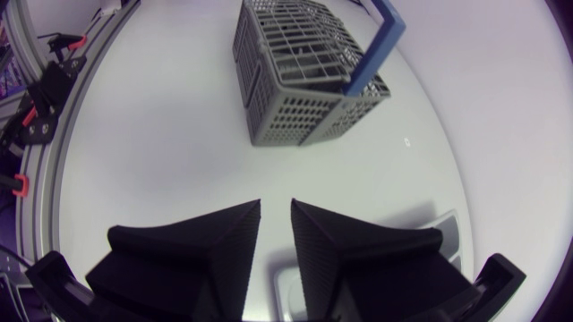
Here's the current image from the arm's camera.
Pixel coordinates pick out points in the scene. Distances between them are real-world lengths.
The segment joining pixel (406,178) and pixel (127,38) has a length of 0.62 meters.
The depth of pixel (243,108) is 0.28 meters.
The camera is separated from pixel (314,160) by 0.28 meters.
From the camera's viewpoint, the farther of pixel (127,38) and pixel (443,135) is pixel (443,135).
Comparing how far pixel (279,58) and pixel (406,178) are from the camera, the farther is pixel (406,178).
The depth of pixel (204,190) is 0.22 meters.
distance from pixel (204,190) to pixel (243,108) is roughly 0.13 meters
